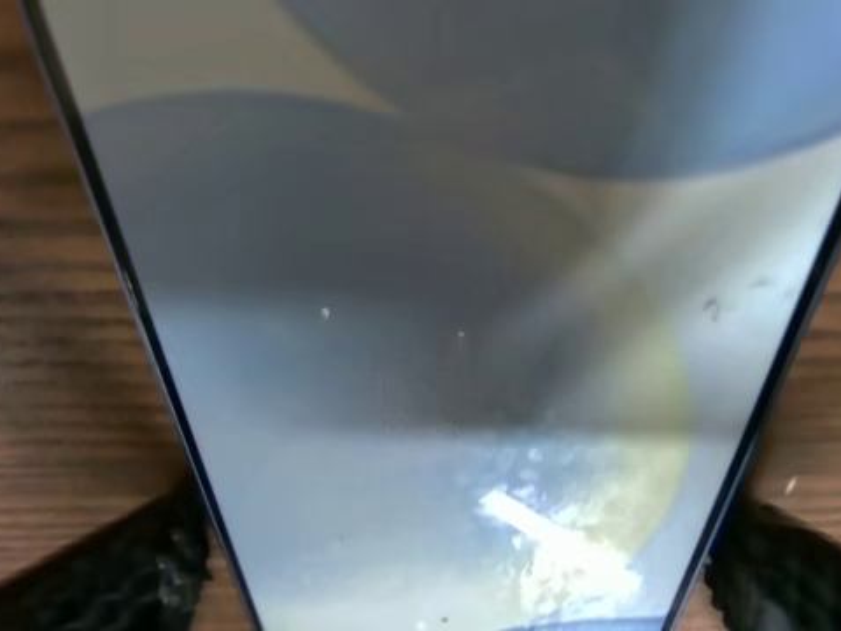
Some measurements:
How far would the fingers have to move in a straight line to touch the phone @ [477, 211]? It's 2.2 in.
